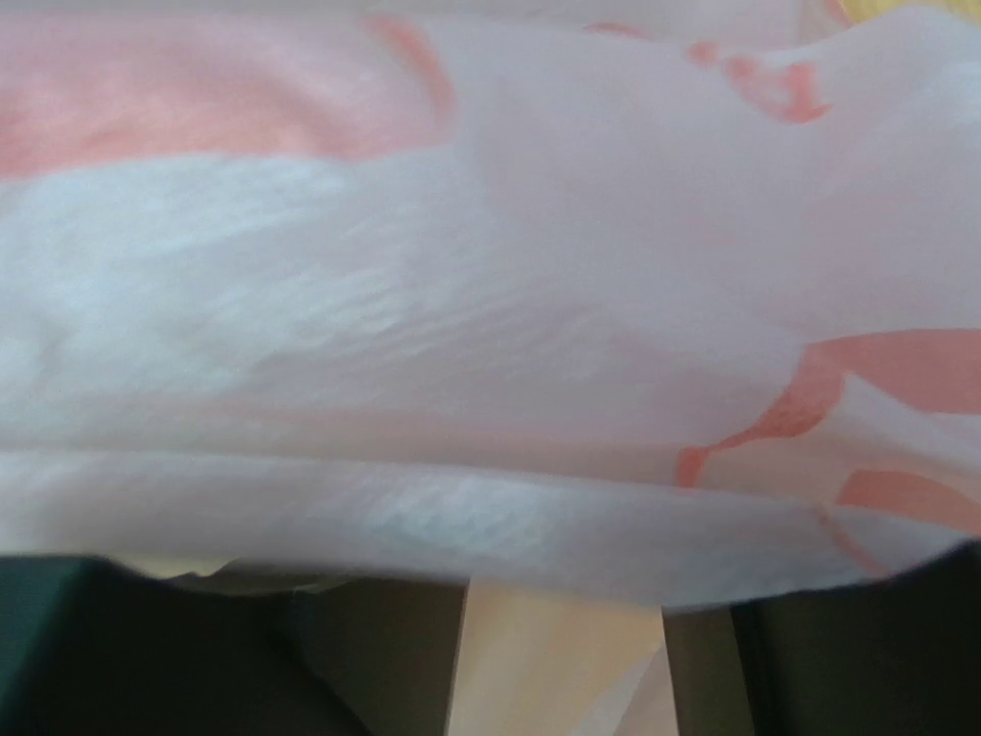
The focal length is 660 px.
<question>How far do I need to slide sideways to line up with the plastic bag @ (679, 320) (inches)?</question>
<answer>Right: 1.6 inches.</answer>
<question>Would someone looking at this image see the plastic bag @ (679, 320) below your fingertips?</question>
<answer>No.</answer>
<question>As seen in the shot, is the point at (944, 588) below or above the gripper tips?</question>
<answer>Below.</answer>
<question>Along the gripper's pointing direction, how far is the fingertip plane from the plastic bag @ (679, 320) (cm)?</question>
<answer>7.6 centimetres.</answer>
